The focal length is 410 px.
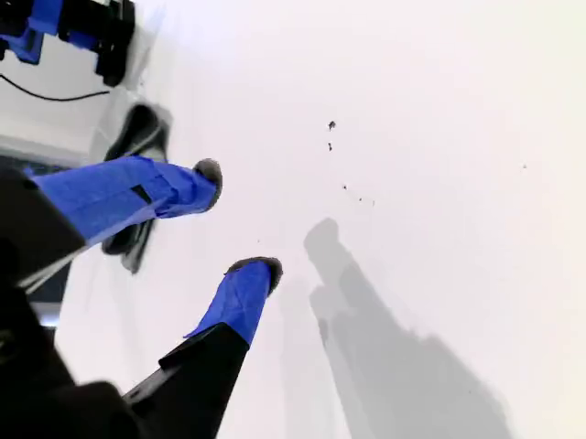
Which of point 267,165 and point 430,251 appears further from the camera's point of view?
point 267,165

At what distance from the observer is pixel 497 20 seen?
113 millimetres

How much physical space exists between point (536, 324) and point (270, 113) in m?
0.152

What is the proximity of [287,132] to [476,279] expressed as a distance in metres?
0.114

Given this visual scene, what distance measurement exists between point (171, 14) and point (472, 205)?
370 mm

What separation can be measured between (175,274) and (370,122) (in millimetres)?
187

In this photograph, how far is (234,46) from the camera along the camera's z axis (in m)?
0.255

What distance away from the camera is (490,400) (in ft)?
0.330

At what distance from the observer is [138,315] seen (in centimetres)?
34.1

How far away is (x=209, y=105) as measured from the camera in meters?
0.276

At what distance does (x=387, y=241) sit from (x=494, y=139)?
0.044 m

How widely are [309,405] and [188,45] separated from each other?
290 millimetres

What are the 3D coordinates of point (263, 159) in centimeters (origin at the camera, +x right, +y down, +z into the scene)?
(-1.7, -3.0, 20.7)

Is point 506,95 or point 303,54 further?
point 303,54

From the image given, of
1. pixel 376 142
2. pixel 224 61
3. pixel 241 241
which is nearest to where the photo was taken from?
pixel 376 142

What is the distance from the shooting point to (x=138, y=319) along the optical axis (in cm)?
33.9

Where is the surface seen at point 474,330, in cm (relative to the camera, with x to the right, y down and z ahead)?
(4.6, 2.9, 10.6)

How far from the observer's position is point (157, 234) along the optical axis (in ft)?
1.098

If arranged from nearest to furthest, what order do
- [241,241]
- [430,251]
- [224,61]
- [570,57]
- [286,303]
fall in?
[570,57] < [430,251] < [286,303] < [241,241] < [224,61]

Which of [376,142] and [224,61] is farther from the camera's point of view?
[224,61]

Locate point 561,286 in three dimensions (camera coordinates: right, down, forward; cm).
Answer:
(5.9, 1.5, 9.2)

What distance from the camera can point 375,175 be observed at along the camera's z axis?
0.143 meters

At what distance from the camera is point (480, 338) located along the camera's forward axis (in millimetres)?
105
